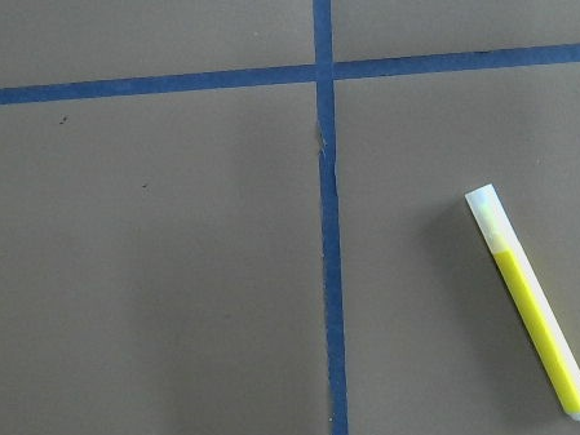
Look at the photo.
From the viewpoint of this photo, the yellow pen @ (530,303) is 12 inches away.
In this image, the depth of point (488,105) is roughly 13 inches.
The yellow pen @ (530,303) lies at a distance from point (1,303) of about 12 inches.
